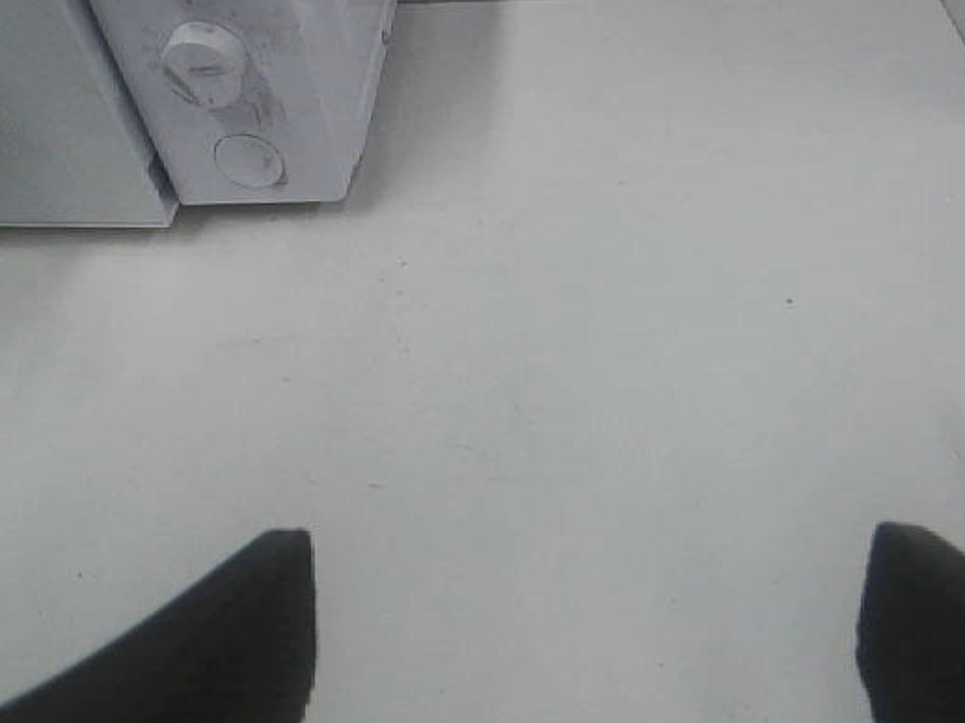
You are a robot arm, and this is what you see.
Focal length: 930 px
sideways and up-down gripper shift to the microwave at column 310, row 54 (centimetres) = left by 12.7 / up by 4.4
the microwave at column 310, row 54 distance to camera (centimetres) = 45.5
